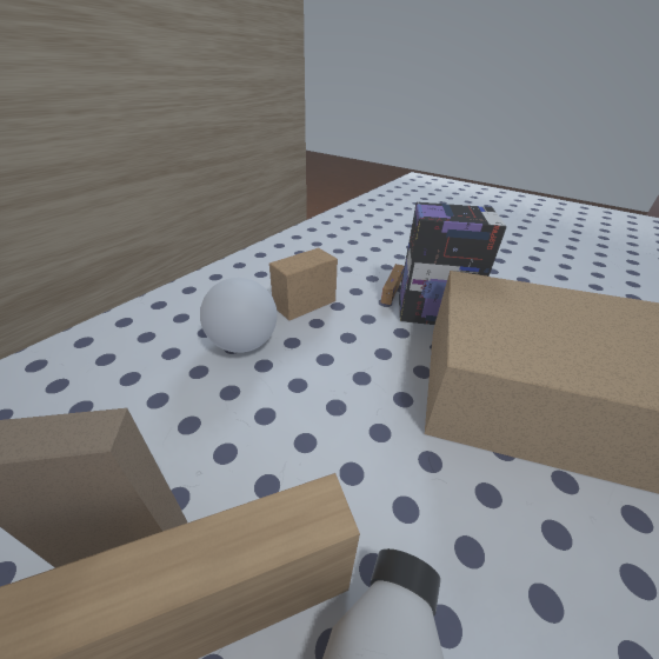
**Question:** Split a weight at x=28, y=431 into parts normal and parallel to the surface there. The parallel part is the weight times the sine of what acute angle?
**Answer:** around 0 degrees

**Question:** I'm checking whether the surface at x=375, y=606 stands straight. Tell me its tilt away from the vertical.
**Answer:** around 48 degrees

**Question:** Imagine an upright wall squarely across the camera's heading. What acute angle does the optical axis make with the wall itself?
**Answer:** around 52 degrees

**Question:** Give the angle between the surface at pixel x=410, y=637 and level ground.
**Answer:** around 29 degrees

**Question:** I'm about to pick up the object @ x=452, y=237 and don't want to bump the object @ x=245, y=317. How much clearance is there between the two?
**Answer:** around 0.128 m

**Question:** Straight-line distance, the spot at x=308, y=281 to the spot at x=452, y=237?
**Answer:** around 0.140 m

